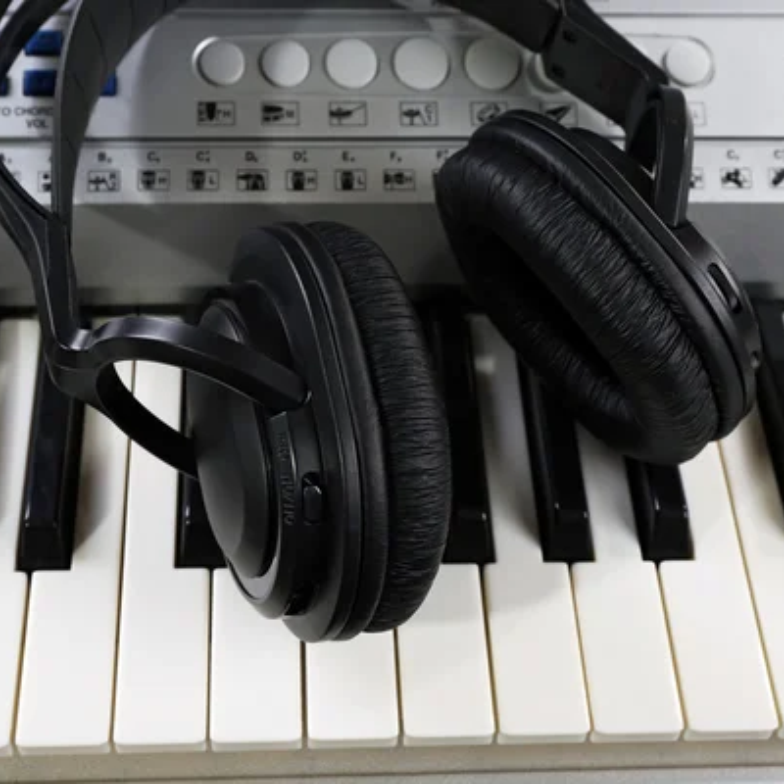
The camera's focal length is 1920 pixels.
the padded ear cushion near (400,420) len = 8.9 cm.
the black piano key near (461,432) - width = 0.9 cm.
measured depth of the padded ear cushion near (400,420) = 45.5 cm.
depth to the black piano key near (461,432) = 54.2 cm.
